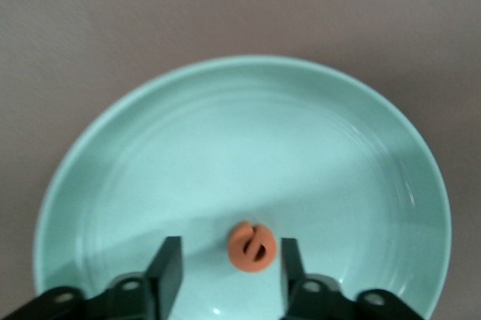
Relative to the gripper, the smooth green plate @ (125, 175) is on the left.
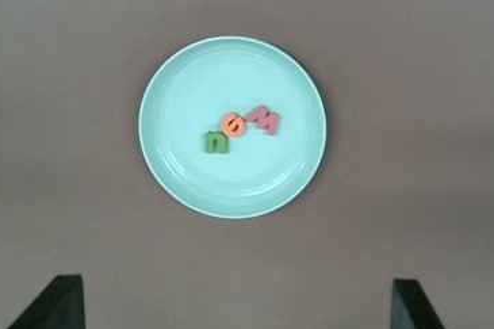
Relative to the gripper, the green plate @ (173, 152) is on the left.
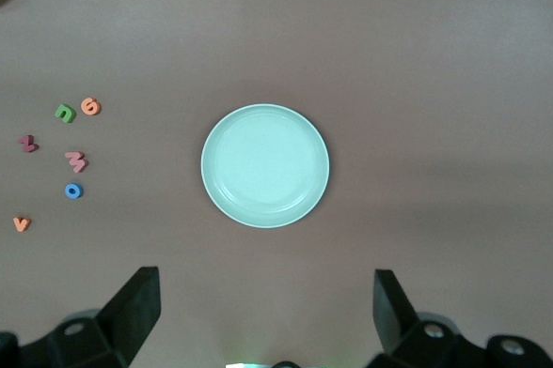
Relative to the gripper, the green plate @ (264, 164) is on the left.
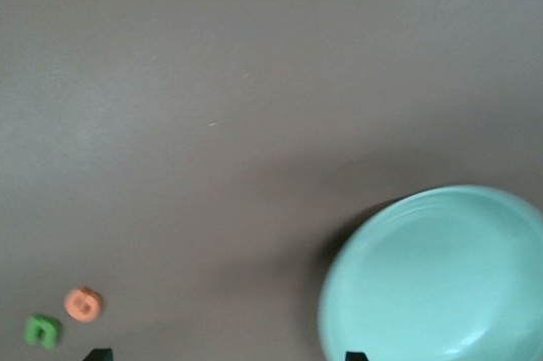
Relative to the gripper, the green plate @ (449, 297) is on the right.
